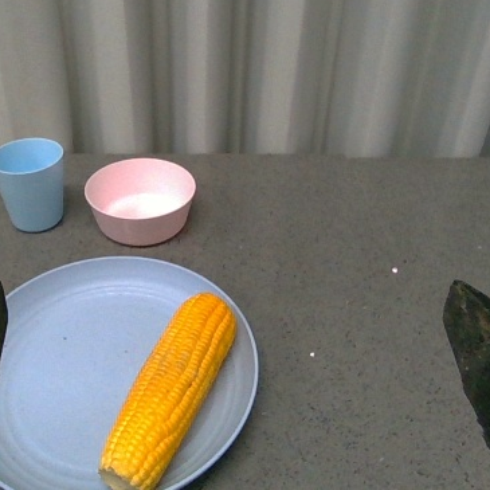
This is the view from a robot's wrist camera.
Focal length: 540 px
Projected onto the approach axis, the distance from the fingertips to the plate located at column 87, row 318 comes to 264 mm.
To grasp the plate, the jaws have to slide left.
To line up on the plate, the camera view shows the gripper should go down.
